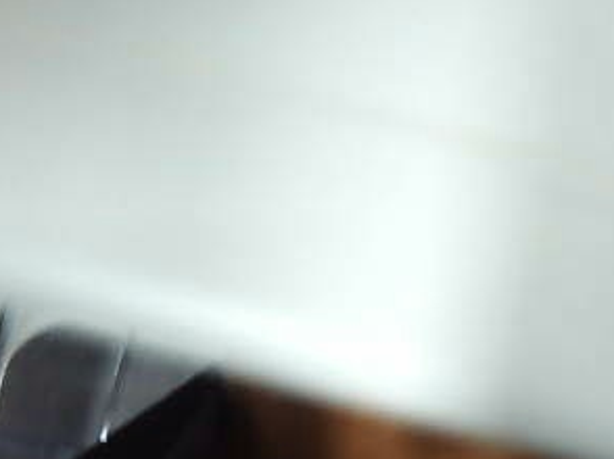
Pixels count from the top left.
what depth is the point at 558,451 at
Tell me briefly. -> 10.6cm from the camera.
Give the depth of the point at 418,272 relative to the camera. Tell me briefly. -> Looks like 10.8cm.
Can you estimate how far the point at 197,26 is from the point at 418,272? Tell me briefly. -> ~3.9cm
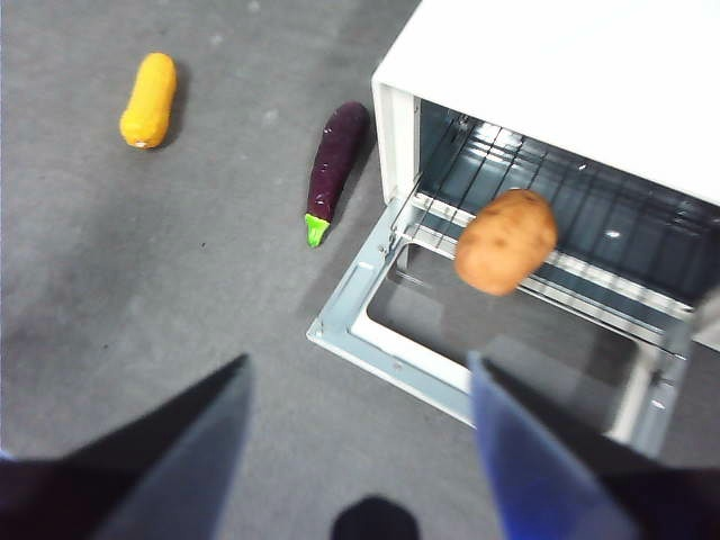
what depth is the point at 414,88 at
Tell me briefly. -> 33.8cm from the camera.
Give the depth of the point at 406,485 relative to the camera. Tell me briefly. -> Looks like 42.9cm.
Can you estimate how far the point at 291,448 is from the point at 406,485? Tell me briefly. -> ~10.4cm
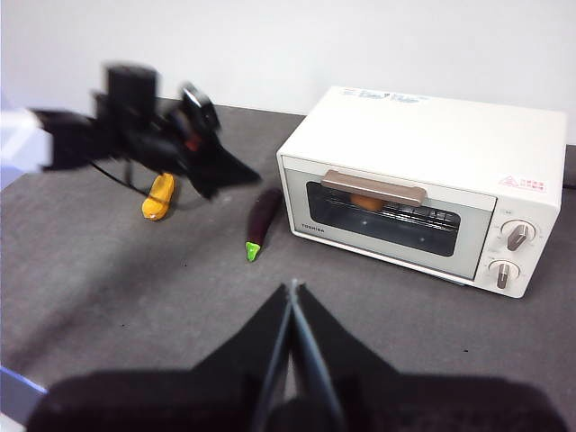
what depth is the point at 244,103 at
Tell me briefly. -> 107.1cm from the camera.
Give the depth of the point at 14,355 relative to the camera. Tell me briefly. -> Looks like 61.7cm.
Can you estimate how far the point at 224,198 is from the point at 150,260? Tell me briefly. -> ~18.9cm
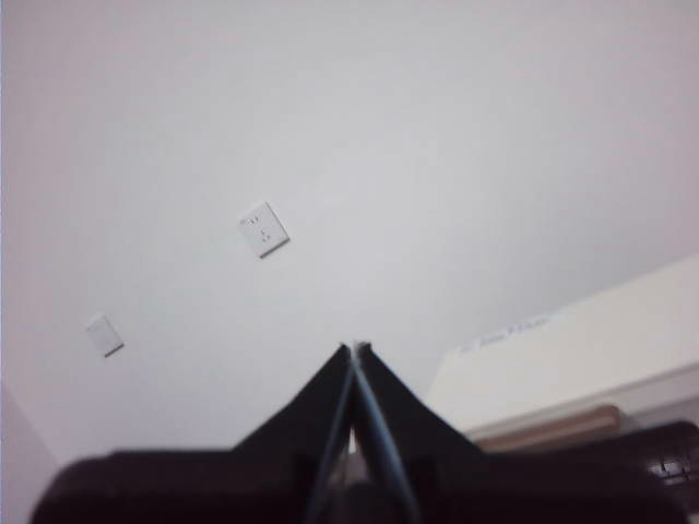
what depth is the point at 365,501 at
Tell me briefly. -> 9.7cm from the camera.
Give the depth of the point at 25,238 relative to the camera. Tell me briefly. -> Looks like 123.4cm.
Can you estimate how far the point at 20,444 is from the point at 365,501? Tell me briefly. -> ~177.1cm
